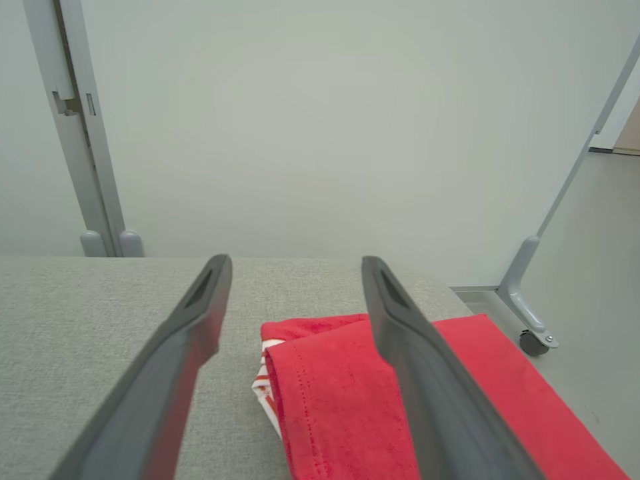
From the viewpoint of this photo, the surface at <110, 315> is 0.286 m away.
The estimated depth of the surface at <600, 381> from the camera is 0.873 m.
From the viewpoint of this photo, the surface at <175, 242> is 0.679 m away.
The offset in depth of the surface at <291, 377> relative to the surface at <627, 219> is -1.594 m.
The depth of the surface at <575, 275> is 1.287 m.
